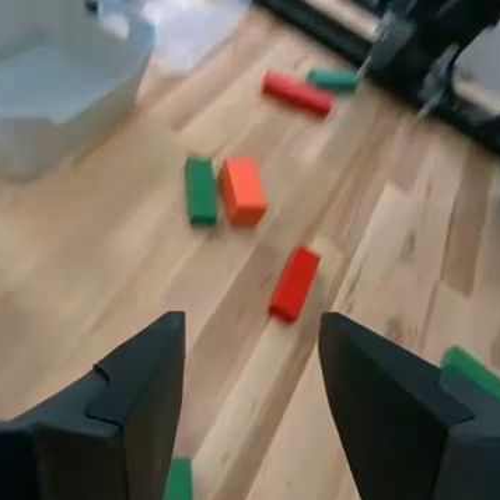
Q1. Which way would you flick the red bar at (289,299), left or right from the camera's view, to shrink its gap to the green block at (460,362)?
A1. Right.

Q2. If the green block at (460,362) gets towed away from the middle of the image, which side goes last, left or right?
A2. Left.

